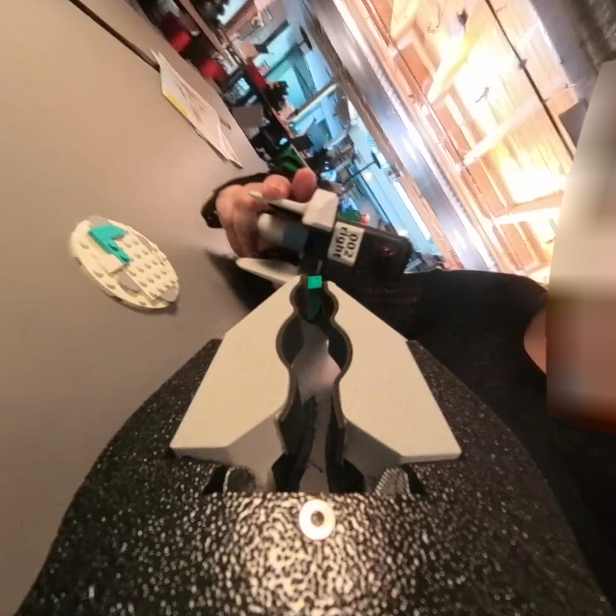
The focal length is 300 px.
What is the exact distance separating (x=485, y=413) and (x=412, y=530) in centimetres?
3.7

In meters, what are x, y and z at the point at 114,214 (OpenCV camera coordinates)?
(-0.129, -0.062, 0.203)

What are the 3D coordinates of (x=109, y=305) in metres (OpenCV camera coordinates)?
(-0.104, -0.001, 0.159)

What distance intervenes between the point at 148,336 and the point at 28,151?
0.12m

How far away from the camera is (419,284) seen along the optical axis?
442 mm

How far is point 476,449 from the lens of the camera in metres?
0.06

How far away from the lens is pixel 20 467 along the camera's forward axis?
0.10m

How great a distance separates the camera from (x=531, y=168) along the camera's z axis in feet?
13.97

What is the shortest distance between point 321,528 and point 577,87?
3041 millimetres

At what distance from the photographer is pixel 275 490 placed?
19.0 cm

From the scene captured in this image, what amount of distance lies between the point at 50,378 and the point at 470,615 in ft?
0.48

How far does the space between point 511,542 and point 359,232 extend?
272 millimetres

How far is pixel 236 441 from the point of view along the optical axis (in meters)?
0.07

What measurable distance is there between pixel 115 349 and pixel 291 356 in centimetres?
9.7

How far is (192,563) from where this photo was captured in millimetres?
44

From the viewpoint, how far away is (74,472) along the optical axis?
0.352 ft

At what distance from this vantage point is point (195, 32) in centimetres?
423.5

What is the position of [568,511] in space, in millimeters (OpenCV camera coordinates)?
(200, 157, 219)
